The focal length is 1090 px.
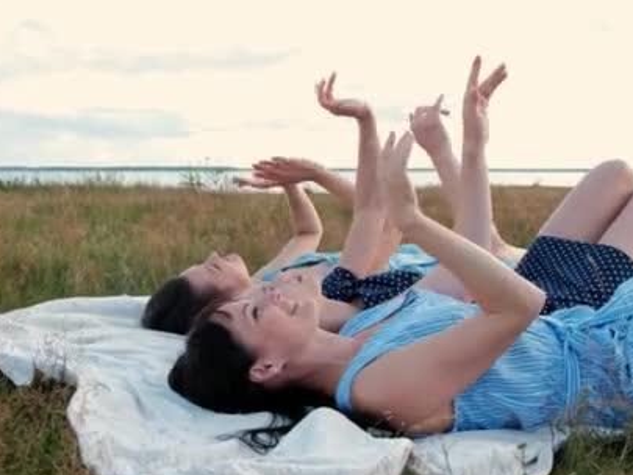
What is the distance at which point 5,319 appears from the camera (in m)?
4.13

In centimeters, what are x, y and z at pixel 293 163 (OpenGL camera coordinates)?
(-11, 35, -507)

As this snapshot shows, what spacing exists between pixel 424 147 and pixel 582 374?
1378 mm

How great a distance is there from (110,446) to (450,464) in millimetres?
862

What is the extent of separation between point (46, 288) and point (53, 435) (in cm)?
254

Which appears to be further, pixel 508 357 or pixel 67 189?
pixel 67 189

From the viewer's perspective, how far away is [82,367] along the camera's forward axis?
3.44 metres

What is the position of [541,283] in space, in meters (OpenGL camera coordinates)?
(0.82, -0.17, -4.02)

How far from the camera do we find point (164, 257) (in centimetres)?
593

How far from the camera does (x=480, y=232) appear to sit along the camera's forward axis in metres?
4.04

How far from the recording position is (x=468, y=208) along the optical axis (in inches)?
162

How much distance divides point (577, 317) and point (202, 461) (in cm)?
138

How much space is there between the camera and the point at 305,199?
559 centimetres

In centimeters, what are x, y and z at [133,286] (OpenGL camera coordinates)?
(-93, -25, -552)

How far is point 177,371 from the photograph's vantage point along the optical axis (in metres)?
3.40

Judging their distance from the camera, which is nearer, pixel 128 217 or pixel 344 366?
pixel 344 366

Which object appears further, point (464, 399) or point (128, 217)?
point (128, 217)

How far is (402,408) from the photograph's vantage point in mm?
2998

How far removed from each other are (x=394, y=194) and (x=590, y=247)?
142 cm

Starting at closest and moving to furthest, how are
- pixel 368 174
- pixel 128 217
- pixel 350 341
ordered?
pixel 350 341
pixel 368 174
pixel 128 217

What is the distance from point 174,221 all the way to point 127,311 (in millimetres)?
2989

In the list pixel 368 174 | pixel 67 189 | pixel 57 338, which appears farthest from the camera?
pixel 67 189

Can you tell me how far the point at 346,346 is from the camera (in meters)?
3.32
